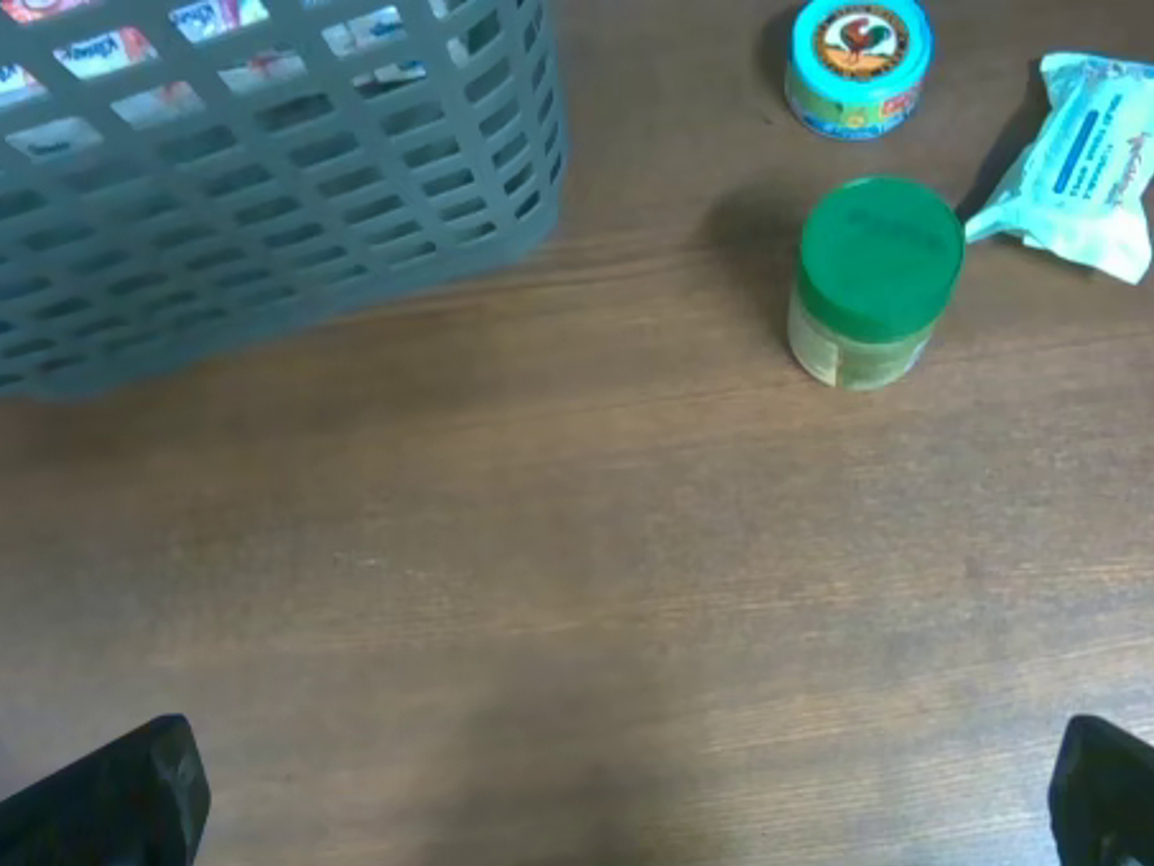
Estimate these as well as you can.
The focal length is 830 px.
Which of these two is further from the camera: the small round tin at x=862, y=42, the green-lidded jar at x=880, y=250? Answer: small round tin
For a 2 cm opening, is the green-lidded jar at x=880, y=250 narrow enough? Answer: No.
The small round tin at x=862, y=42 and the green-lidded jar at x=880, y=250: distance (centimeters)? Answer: 16.1
